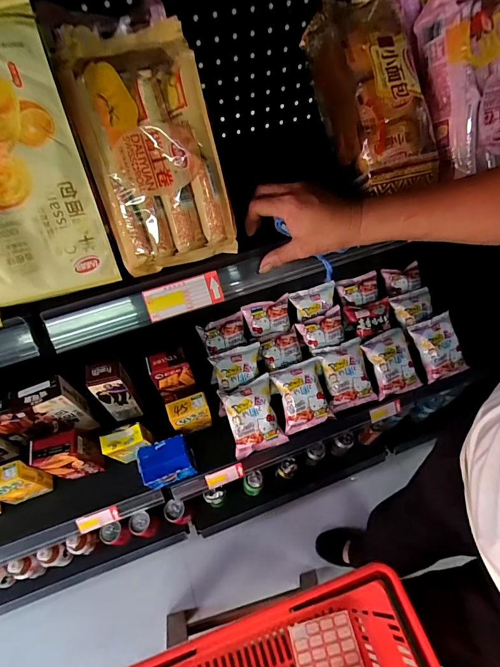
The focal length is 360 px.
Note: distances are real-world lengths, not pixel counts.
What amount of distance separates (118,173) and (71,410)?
62.0 cm

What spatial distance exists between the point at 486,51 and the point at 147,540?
1.304 meters

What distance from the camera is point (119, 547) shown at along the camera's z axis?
1075mm

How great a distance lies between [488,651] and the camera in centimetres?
51.4

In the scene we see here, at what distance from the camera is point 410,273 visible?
3.624 ft

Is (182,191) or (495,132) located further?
(495,132)

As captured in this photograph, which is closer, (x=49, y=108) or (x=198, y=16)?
(x=49, y=108)

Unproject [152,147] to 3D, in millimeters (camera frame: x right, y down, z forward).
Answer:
(-102, -195, 382)

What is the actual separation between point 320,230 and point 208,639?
0.570 m

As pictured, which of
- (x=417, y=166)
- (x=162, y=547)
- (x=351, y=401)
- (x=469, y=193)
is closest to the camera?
(x=469, y=193)

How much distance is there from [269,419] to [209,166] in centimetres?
64.4

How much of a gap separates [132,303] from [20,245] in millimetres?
125

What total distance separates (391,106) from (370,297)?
66.7 centimetres

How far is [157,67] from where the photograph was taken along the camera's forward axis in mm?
405

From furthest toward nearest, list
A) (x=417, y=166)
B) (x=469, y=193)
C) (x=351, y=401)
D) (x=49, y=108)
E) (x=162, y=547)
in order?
1. (x=162, y=547)
2. (x=351, y=401)
3. (x=417, y=166)
4. (x=469, y=193)
5. (x=49, y=108)

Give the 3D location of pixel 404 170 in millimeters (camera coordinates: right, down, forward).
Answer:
(185, -195, 437)

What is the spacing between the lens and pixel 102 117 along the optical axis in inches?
14.25

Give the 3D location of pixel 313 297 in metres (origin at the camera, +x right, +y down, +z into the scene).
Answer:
(0.179, -0.099, 1.022)

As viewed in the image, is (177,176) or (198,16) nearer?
(177,176)

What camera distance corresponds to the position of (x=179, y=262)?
43.6cm

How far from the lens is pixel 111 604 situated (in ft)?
3.507

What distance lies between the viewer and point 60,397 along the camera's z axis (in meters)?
0.773

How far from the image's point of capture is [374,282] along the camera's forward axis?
1069mm
